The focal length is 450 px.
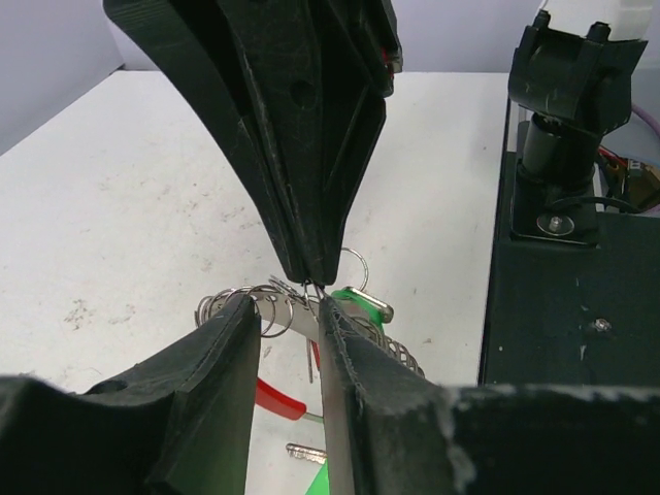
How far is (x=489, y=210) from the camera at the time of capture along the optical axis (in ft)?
1.458

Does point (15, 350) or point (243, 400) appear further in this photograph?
point (15, 350)

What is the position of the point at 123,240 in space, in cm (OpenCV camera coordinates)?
(-22.5, -0.7, 47.0)

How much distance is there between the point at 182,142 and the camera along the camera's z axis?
0.608m

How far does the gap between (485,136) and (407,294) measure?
10.16 inches

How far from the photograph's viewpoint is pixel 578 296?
0.362m

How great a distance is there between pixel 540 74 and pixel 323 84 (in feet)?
0.993

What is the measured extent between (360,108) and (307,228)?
50 millimetres

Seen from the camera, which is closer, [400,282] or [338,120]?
[338,120]

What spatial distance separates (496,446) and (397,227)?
1.363ft

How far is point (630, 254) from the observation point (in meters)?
0.387

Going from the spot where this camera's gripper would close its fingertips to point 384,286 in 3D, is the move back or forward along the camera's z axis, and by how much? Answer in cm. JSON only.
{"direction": "forward", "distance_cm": 24.1}

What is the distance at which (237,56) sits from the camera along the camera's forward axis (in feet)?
0.438

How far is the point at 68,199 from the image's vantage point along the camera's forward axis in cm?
53.8

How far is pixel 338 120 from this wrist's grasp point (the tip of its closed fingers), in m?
0.070

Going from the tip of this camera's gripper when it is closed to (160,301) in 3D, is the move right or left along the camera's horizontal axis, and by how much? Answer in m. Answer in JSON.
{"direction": "left", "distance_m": 0.142}

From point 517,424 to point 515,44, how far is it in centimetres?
75.5

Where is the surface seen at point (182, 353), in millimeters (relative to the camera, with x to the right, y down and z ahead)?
(-31, 22, 90)

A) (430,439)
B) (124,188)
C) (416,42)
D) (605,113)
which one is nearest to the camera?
(430,439)

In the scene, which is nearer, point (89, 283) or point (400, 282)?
point (400, 282)

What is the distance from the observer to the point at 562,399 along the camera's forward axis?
3.3 centimetres

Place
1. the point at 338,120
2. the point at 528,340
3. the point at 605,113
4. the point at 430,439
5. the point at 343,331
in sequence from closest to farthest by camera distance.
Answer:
1. the point at 430,439
2. the point at 343,331
3. the point at 338,120
4. the point at 528,340
5. the point at 605,113

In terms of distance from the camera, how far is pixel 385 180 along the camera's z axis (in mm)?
496

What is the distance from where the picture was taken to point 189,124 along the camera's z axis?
64.6 cm

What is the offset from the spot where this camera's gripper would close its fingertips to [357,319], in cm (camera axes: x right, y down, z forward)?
(2.6, 1.0, 2.9)

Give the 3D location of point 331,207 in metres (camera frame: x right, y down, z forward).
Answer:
(0.000, -0.015, 0.169)

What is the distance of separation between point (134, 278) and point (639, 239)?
0.460 m
